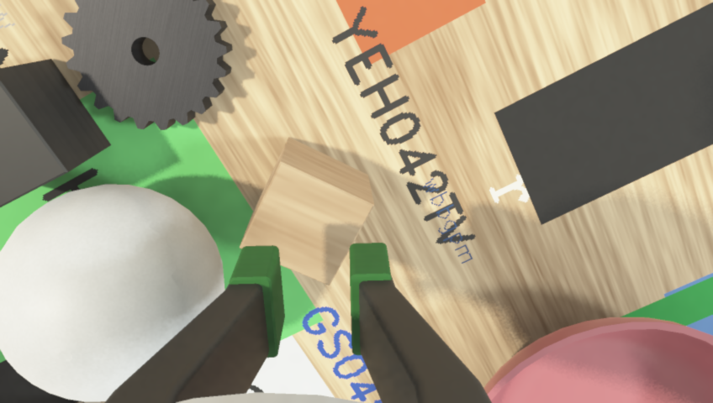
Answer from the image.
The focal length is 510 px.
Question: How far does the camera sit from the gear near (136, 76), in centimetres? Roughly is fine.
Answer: Depth: 16 centimetres.

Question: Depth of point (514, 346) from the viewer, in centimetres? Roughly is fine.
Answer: Point (514, 346) sits about 22 centimetres away.

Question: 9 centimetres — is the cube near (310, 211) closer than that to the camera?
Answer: no

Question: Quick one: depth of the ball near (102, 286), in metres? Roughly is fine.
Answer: I'd say 0.13 metres.

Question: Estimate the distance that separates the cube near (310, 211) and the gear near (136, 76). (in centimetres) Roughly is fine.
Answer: The distance is about 7 centimetres.

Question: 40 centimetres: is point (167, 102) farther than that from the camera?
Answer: no

